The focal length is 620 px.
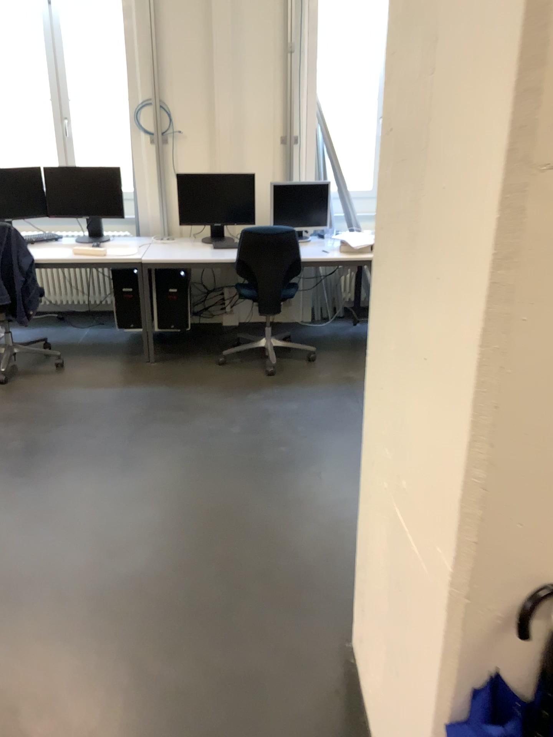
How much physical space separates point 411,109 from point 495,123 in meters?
0.36

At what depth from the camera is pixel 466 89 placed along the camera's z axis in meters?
0.90

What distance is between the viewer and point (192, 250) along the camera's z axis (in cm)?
427

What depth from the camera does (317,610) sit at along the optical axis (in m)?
2.09

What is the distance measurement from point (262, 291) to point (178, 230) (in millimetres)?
1102

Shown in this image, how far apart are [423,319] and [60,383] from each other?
10.7ft

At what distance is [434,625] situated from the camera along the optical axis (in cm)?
108

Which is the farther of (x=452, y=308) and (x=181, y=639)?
(x=181, y=639)

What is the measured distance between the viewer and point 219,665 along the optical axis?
188 centimetres

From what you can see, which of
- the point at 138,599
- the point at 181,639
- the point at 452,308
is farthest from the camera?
the point at 138,599

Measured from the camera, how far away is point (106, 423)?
3383mm

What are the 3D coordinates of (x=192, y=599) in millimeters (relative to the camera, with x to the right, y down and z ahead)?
(-285, 826, 2143)

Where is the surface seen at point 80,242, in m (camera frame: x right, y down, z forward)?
(-1.39, -0.85, 4.43)

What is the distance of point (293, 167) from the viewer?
4699 millimetres

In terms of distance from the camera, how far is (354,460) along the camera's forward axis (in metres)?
3.03

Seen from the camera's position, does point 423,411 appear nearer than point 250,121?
Yes

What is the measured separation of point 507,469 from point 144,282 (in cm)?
370

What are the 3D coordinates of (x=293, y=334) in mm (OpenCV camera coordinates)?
(141, -202, 4727)

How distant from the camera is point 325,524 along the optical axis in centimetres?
255

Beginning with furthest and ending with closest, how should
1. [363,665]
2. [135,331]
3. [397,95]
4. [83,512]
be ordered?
[135,331] > [83,512] > [363,665] > [397,95]

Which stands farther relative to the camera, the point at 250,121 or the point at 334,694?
the point at 250,121

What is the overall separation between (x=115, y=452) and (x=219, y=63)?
295 centimetres

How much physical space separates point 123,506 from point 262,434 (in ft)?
2.91
